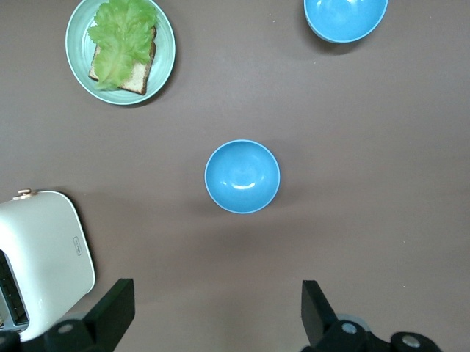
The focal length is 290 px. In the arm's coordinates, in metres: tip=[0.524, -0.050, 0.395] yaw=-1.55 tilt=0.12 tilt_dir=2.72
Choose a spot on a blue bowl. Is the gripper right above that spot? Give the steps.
Blue bowl: at (242, 176)
Where the gripper would land: (242, 172)
Offset right in the picture ~ 0.001 m
Offset up in the picture ~ -0.009 m
Picture right, in the arm's axes = (cos(yaw), sin(yaw)) = (cos(-1.55), sin(-1.55)) = (0.021, -1.000)
Picture up, in the arm's axes = (-sin(yaw), cos(yaw)) = (1.000, 0.021)
Move = offset right * picture right + offset up * picture up = 0.001 * (0.021, -1.000) + (-0.009) * (1.000, 0.021) = (-0.009, -0.001) m
New position = tip + move = (0.524, -0.050) + (-0.009, -0.001) = (0.515, -0.051) m
Length of the move = sqrt((-0.009)**2 + (-0.001)**2) = 0.009 m
Lined up (within 0.02 m)? 0.009 < 0.02, so yes
